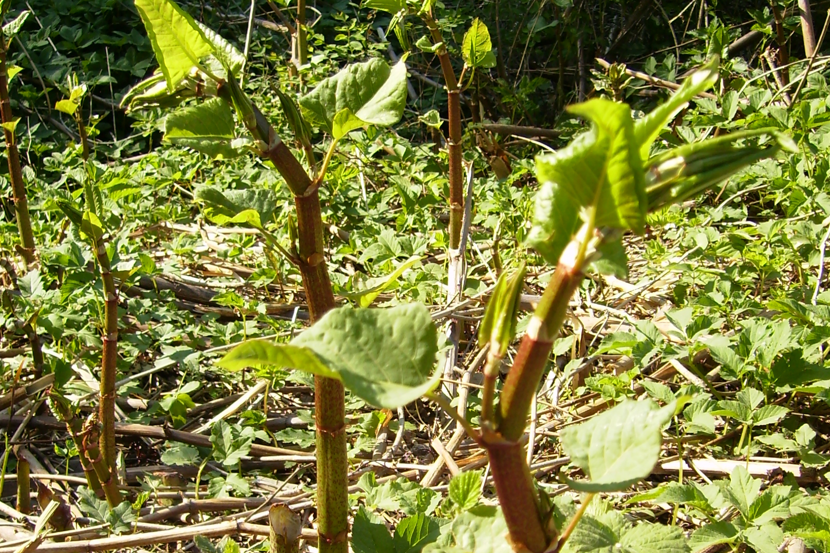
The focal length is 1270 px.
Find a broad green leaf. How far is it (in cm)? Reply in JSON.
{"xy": [360, 351], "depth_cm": 58.9}
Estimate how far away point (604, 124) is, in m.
0.54
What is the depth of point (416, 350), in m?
0.59
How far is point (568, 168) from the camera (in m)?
0.56
